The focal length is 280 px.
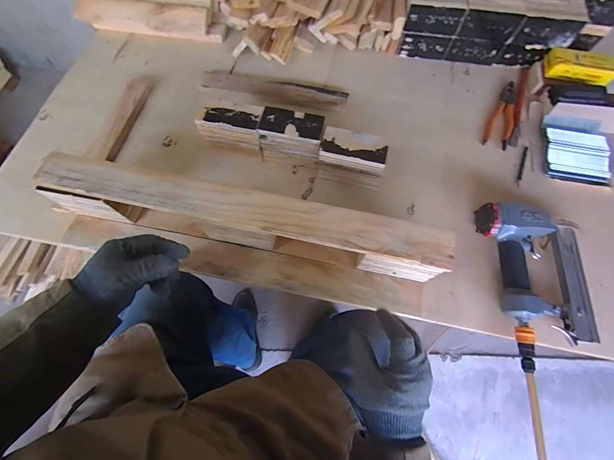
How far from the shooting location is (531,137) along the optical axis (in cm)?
60.2

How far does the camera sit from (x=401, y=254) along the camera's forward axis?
0.39 m

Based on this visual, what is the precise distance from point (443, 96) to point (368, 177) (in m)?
0.32

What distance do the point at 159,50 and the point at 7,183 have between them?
0.45 metres

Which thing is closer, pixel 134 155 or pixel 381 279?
pixel 381 279

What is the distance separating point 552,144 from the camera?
1.866 feet

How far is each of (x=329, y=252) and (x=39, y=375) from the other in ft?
1.31

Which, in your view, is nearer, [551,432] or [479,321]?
[479,321]

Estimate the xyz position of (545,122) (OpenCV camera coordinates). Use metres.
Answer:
(0.513, -0.232, 0.600)

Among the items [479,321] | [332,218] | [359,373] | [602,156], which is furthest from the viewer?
[602,156]

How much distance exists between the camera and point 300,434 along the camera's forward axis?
15.77 inches

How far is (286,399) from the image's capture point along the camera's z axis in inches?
17.33

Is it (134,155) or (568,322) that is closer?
(568,322)

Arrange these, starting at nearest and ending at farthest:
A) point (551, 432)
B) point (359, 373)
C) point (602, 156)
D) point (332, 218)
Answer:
point (359, 373) → point (332, 218) → point (602, 156) → point (551, 432)

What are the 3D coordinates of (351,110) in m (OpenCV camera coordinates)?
(0.098, -0.267, 0.620)

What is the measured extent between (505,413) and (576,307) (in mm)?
705

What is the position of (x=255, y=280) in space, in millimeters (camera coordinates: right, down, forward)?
(-88, 86, 480)

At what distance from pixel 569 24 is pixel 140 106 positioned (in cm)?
92.9

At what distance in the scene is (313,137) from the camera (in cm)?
50.9

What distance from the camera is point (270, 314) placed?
1.07m

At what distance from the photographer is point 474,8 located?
586 millimetres

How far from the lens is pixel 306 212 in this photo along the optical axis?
417mm

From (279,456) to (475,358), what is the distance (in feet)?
2.97
